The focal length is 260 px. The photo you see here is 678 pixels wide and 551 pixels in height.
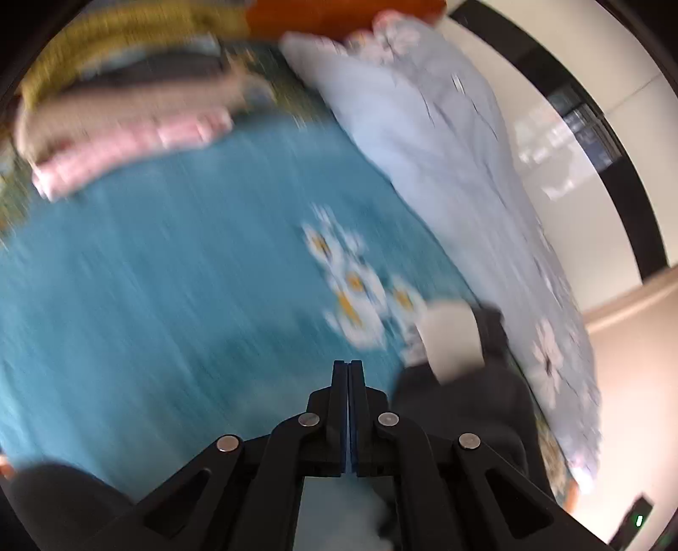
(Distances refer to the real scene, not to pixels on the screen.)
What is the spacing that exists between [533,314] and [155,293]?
28.50 inches

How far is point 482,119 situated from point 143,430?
96.9 cm

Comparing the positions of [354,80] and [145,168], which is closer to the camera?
[145,168]

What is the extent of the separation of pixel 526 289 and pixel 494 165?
0.38 m

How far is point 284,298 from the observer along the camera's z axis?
0.895 ft

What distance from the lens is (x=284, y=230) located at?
12.09 inches

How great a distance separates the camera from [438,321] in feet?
1.10

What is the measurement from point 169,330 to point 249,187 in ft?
0.67

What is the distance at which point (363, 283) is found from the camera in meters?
0.34

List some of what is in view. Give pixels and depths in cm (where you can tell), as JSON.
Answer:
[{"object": "teal bedspread", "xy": [170, 276], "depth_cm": 21.8}, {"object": "black-and-white sweater", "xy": [462, 369]}]

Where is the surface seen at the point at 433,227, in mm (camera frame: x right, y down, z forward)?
(174, -119, 449)

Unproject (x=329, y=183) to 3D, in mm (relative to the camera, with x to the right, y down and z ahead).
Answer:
(-13, -170, 383)

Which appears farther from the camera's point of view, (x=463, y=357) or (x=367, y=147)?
(x=367, y=147)

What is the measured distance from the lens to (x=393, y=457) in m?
0.06

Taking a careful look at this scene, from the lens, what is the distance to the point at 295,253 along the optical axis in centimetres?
30.3

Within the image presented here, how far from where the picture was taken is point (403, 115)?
0.41 m

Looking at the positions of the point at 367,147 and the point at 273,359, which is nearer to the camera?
the point at 273,359

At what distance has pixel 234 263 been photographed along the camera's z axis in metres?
0.26
